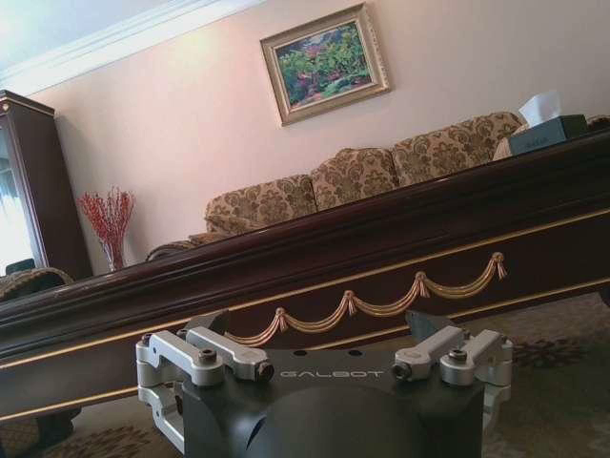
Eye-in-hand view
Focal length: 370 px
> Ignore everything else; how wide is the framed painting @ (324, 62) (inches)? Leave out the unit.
31.2
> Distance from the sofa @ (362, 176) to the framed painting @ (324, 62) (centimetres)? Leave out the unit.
95.1
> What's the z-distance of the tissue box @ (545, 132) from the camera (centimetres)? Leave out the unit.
82.1
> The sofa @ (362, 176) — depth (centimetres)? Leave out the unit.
231.4
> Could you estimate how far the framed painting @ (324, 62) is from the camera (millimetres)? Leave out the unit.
2645
